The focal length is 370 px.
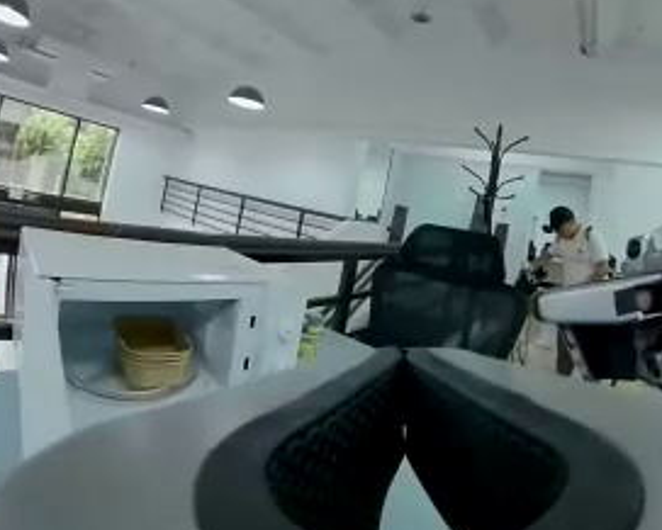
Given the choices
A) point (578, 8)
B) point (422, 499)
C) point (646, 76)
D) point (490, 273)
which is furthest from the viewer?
point (646, 76)

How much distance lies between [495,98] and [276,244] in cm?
387.4

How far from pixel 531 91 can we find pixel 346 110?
2.607m

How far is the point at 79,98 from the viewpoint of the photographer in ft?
17.325

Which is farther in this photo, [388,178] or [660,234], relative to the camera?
[388,178]

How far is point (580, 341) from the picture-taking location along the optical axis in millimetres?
267

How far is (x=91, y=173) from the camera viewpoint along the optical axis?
6093 mm

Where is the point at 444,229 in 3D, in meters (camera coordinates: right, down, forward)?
(0.378, -0.110, 1.198)

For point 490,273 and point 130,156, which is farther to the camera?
point 130,156

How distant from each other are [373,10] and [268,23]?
1.472 metres

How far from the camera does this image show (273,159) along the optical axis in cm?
570.6

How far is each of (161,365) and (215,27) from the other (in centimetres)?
558.5

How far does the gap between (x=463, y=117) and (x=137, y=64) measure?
5.511 meters

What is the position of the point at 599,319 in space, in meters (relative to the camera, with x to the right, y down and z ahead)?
(0.190, 0.050, 0.229)

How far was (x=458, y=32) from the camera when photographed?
3.724 m

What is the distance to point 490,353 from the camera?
1075 mm

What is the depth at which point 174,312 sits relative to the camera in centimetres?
73.9

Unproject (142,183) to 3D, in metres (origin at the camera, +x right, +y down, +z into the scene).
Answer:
(-3.466, -1.338, 6.424)

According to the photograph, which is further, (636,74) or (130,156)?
(130,156)

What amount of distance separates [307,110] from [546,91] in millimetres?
3530

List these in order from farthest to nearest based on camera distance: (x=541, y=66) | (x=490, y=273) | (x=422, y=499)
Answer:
(x=541, y=66) → (x=490, y=273) → (x=422, y=499)

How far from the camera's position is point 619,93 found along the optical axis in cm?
292.9

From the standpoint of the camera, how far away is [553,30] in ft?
9.903
